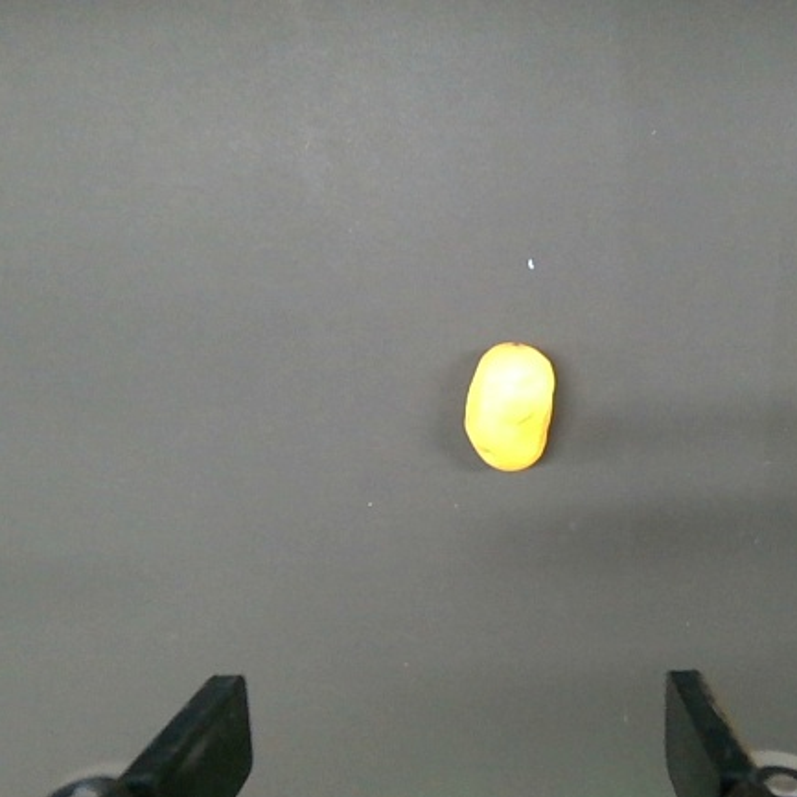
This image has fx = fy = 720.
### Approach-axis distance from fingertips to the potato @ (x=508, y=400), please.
32.1 centimetres.

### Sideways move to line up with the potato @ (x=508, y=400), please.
Right by 1.3 centimetres.

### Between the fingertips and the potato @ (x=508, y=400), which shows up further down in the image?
The fingertips.

